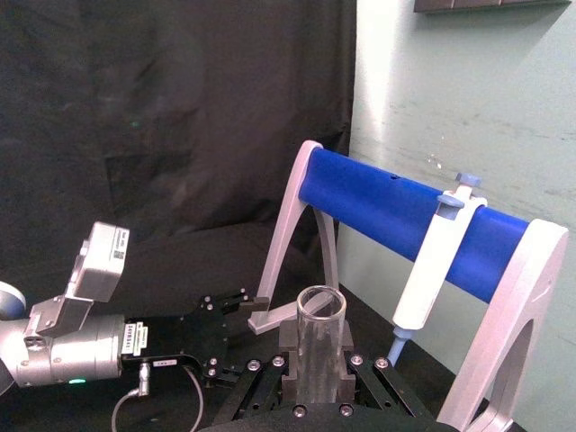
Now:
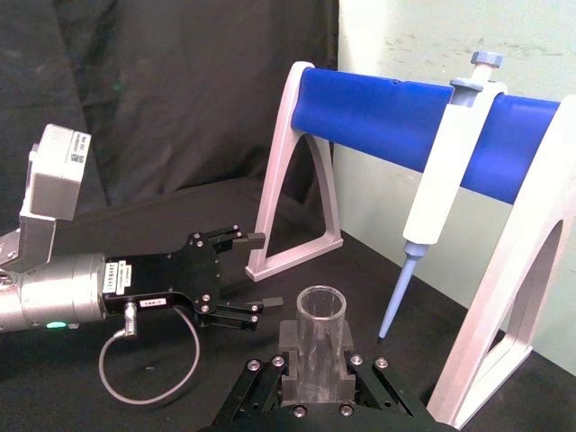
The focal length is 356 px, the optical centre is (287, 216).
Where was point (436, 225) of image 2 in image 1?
[422, 313]
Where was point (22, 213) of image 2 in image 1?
[66, 296]
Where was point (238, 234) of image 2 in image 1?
[245, 297]
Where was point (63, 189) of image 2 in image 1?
[106, 280]
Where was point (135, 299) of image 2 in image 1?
[149, 360]
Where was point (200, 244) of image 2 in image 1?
[210, 307]
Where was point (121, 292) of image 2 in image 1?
[138, 353]
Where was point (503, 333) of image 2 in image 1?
[487, 402]
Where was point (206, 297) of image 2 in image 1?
[213, 361]
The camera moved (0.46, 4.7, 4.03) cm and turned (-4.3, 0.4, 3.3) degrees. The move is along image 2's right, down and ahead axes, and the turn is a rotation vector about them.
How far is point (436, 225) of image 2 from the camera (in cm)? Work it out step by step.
Match in image 1: (422, 313)
Lens distortion: small
Without the rotation = (422, 313) rotated by (4.3, -0.4, -3.3) degrees = (421, 277)
Parallax in y = 277 - 225 = 52 px
Pixels from centre = 277 - 216 = 61 px
Depth = (focal length × move down - pixels from centre × move ahead) / parallax = (356 × 4.7 - 61 × 4.03) / 52 = (1673.2 - 245.83) / 52 = 1427.37 / 52 = 27.4 cm
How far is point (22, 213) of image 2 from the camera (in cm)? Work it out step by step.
Match in image 1: (66, 296)
Lens distortion: small
Without the rotation = (66, 296) rotated by (4.3, -0.4, -3.3) degrees = (70, 281)
Parallax in y = 281 - 213 = 68 px
Pixels from centre = 281 - 216 = 65 px
Depth = (focal length × move down - pixels from centre × move ahead) / parallax = (356 × 4.7 - 65 × 4.03) / 68 = (1673.2 - 261.95) / 68 = 1411.25 / 68 = 20.8 cm
